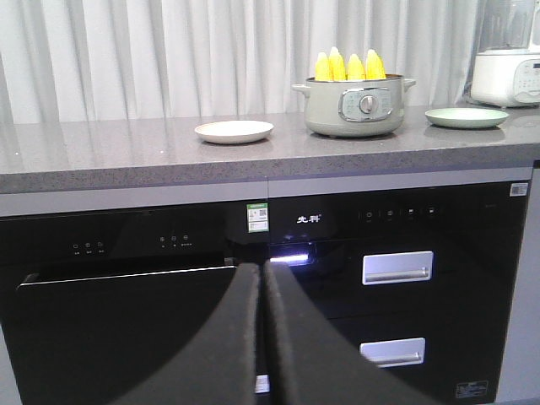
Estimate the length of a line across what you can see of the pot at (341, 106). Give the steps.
Actual span ~ 23.0 cm
Endpoints: (305, 108), (403, 104)
Span in the image = sqrt((403 - 305)**2 + (108 - 104)**2) = 98 px
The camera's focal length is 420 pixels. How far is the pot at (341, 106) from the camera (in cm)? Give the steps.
Distance = focal length * actual span / span in the image = 420 * 23.0 / 98 = 98.6 cm
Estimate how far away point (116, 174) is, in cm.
83.3
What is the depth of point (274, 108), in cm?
146.9
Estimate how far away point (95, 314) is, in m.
0.917
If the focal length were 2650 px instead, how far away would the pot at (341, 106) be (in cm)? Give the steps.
Distance = focal length * actual span / span in the image = 2650 * 23.0 / 98 = 621.9 cm
